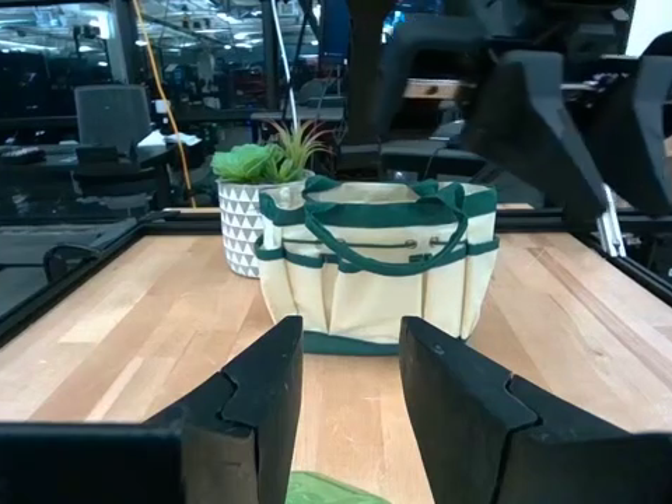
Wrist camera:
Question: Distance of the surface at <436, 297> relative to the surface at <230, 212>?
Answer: approximately 12.0 inches

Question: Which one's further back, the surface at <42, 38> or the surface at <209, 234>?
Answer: the surface at <42, 38>

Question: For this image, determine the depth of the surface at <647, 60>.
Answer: approximately 9.5 inches

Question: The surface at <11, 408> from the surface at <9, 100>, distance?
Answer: approximately 149.4 inches

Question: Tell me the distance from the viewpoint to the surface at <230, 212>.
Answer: approximately 22.7 inches

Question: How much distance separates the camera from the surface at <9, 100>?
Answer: approximately 126.2 inches

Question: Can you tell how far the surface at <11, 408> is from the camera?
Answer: approximately 14.0 inches

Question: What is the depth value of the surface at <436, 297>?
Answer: approximately 15.1 inches

